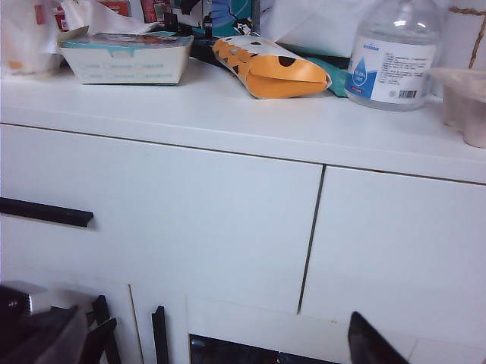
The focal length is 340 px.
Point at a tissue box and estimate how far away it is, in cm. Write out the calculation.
Pixel: (100, 58)
Endpoints: (65, 58), (186, 59)
Size in pixels = √((186 − 65)² + (59 − 58)²) = 121 px
Physical size ≈ 12.4 cm
Distance = focal length × physical size ÷ size in pixels = 340 × 12.4 ÷ 121 = 34.8 cm
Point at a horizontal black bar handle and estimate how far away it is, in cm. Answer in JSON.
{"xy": [24, 208], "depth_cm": 36.1}
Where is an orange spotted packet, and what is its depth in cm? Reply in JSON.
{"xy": [272, 72], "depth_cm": 35.3}
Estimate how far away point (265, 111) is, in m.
0.338
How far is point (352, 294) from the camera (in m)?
0.356
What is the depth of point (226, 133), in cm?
29.2
